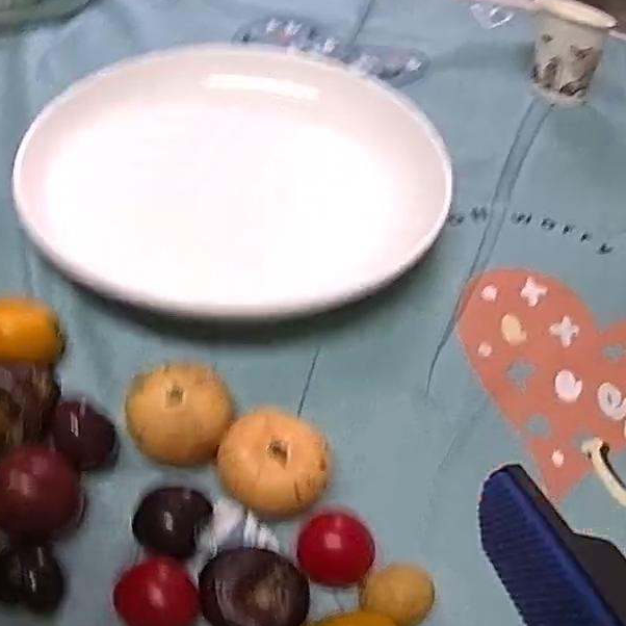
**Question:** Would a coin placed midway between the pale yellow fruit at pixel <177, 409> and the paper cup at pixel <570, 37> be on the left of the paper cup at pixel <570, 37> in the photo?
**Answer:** yes

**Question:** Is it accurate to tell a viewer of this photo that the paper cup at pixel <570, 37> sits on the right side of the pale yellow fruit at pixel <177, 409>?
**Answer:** yes

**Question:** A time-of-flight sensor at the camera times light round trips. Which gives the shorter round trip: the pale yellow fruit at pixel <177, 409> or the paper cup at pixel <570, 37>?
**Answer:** the pale yellow fruit

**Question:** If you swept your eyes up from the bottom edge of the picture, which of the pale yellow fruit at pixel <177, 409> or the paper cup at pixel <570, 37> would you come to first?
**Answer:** the pale yellow fruit

